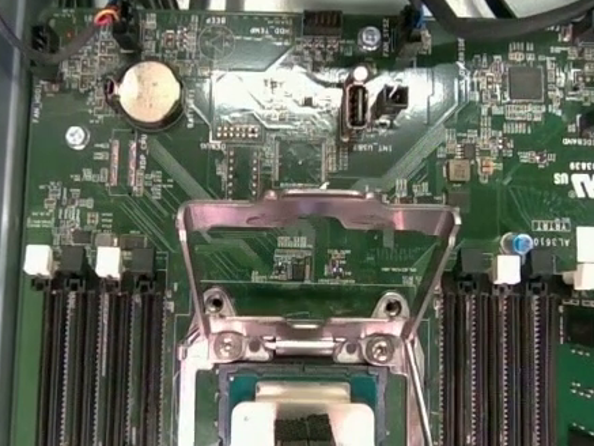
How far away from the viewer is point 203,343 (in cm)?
16.5

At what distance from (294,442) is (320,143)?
0.297ft

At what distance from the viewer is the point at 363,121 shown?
6.50 inches

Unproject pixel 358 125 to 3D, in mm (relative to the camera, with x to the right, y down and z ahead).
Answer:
(19, -30, 166)

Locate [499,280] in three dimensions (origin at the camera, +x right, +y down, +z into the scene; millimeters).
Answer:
(58, 17, 157)

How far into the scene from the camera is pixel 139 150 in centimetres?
17.3

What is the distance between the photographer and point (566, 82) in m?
0.182

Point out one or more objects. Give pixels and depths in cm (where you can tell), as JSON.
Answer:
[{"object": "socket", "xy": [210, 433], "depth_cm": 16.4}, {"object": "chip", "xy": [303, 397], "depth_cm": 16.1}, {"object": "cover", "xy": [317, 212]}]

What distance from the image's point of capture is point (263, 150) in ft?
0.573

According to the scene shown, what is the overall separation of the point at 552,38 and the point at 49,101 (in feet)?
0.553

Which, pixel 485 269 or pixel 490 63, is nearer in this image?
pixel 485 269

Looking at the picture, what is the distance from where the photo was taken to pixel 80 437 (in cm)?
16.2

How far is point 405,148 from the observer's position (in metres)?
0.177

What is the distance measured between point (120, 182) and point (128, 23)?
0.049 m

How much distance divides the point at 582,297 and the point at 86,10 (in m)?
0.179

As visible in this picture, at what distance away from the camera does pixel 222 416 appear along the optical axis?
0.163 m
